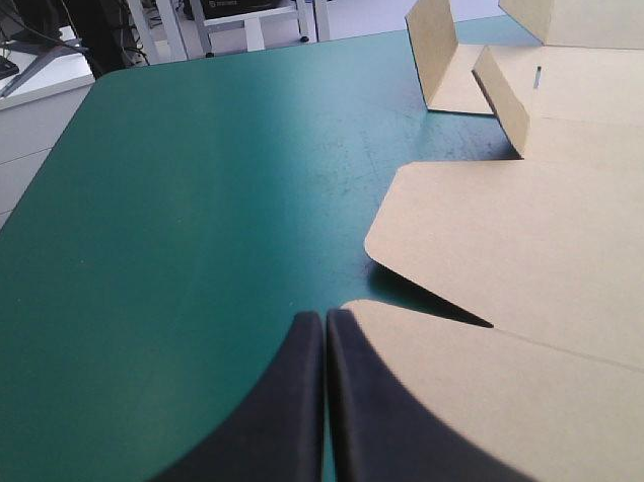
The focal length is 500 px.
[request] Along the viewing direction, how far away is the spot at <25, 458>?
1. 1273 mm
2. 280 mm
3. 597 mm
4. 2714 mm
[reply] 2.
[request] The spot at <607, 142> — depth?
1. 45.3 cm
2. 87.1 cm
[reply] 1.
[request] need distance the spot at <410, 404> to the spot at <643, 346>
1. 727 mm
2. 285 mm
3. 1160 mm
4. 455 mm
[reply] 2.
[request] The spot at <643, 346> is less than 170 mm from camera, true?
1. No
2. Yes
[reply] 1.
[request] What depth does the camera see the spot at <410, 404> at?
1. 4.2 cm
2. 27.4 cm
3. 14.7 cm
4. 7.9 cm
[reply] 4.
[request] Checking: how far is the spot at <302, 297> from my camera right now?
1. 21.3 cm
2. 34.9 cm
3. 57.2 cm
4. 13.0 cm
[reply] 2.
